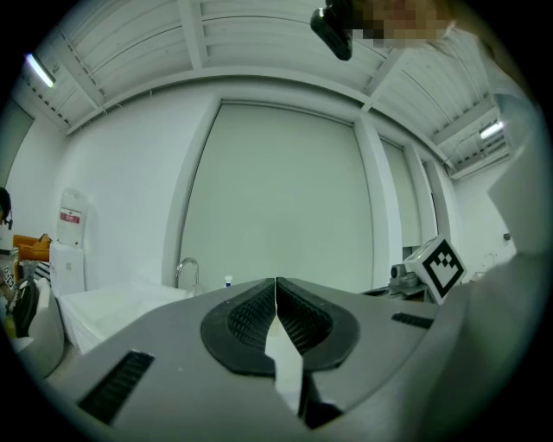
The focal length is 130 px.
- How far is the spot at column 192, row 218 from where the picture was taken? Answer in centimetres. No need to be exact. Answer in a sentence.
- From the viewpoint of this photo, the spot at column 192, row 218 is 80 cm away.
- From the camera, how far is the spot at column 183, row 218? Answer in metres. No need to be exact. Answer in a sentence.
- The spot at column 183, row 218 is at a depth of 0.79 m.
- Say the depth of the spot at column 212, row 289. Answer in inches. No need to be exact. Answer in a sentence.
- Measured from the camera, the spot at column 212, row 289 is 28 in away.
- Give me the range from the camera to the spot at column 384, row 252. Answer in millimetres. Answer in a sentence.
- The camera sees the spot at column 384, row 252 at a depth of 844 mm.
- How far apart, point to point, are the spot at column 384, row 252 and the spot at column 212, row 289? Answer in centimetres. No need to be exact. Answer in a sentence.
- distance from the spot at column 384, row 252 to the spot at column 212, row 289 is roughly 128 cm
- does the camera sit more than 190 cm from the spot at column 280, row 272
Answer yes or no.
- No
